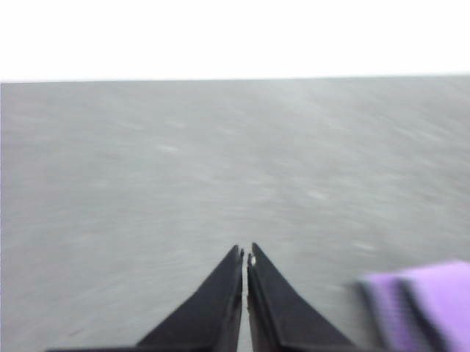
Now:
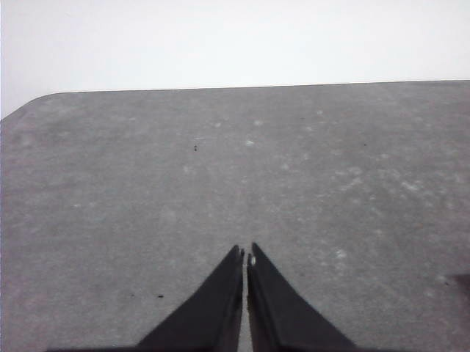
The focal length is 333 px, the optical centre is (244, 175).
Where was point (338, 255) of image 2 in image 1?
hidden
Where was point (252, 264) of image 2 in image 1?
on the gripper
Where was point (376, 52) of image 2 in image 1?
[290, 50]
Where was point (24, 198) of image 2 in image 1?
out of view
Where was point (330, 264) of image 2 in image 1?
hidden
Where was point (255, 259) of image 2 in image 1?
on the gripper
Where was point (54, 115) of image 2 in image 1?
out of view
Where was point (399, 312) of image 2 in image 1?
hidden
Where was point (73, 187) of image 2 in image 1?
out of view
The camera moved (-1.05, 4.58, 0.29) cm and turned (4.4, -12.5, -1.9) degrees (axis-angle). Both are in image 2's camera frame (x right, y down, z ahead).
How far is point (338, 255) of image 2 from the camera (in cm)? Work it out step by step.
Same point in image 1: hidden, so can't triangulate
Depth by eye: about 28.6 cm
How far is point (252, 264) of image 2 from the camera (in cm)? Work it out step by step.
Same point in image 1: it moves with the camera, so can't triangulate
Depth by eye: about 10.9 cm
